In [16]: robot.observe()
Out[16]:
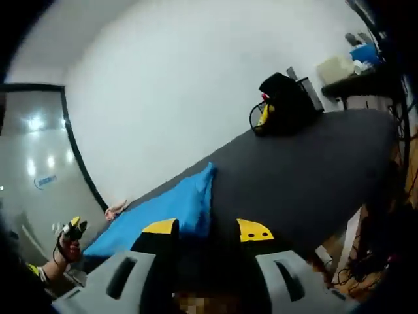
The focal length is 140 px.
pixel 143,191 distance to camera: 0.871 m.
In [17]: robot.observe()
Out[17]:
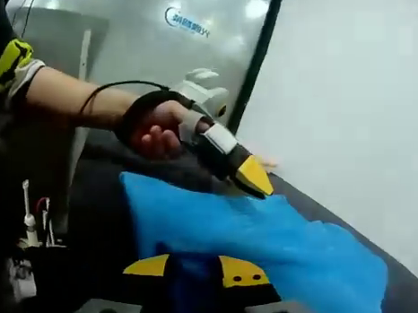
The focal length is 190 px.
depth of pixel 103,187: 0.195 m.
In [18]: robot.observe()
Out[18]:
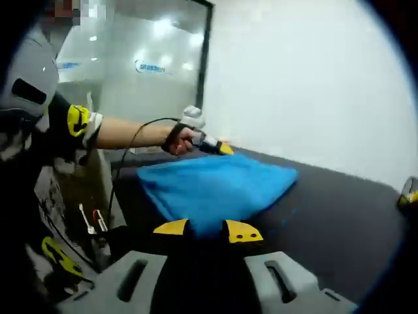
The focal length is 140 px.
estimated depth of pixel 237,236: 0.081 m.
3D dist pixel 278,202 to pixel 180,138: 0.302 m.
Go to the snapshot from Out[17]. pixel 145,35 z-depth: 0.681 m.
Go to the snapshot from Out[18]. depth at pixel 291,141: 0.596 m.
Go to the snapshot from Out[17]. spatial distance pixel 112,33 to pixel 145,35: 0.150 m.
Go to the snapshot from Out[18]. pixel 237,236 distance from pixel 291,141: 0.662 m.
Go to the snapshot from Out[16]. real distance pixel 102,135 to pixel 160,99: 0.562 m.
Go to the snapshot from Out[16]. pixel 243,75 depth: 0.669 m.
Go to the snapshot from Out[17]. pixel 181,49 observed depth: 0.783 m.
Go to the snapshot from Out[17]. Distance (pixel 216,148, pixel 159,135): 0.079 m.
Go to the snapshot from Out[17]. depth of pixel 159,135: 0.233 m.
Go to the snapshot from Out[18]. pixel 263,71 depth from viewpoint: 0.647 m.
